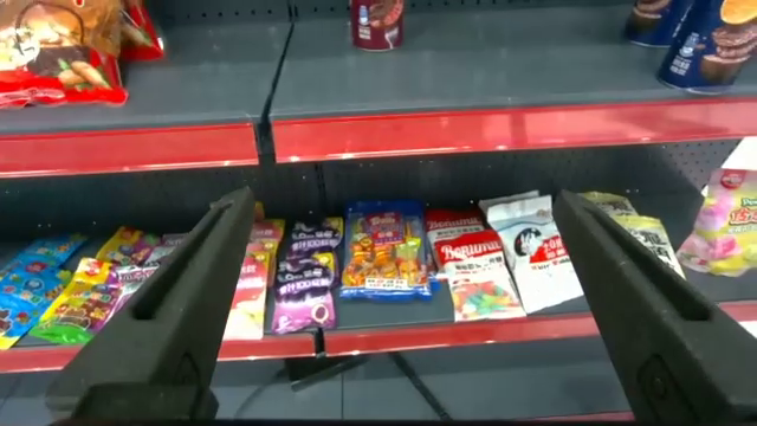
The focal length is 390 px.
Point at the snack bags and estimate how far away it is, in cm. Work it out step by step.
Position in the image: (379, 241)
Edges: (345, 250), (425, 250)
Apparent size = 425 - 345 = 80 px
True size ≈ 14.8 cm
Distance from the camera = focal length · true size / apparent size = 390 · 14.8 / 80 = 72.2 cm
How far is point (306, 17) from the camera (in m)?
0.58
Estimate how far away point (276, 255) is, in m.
0.75
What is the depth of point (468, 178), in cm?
83.1
